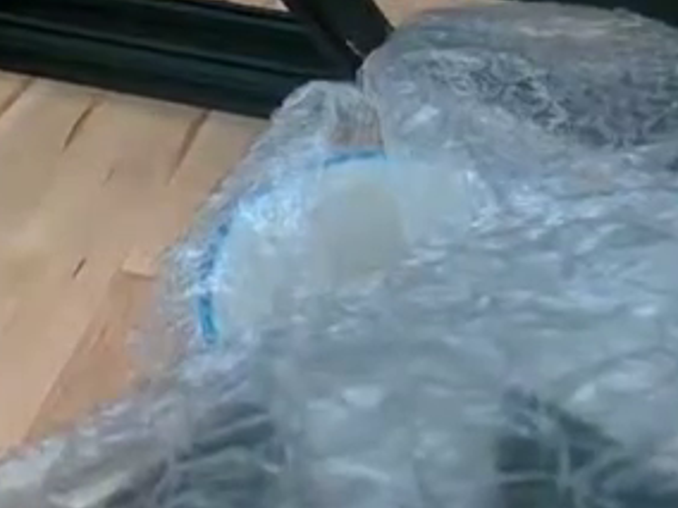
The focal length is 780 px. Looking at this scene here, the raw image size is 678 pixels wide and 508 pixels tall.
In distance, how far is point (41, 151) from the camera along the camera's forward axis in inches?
13.05

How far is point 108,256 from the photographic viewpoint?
0.289 m

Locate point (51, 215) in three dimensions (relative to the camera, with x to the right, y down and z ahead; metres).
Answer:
(-0.112, -0.015, 0.302)

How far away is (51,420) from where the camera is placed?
9.16 inches

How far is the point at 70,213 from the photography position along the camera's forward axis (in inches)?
11.99

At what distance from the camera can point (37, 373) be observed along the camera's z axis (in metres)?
0.245

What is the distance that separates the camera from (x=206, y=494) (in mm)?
74

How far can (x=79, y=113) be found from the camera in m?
0.356

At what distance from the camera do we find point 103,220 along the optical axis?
303 millimetres

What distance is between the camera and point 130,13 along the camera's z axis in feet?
1.290
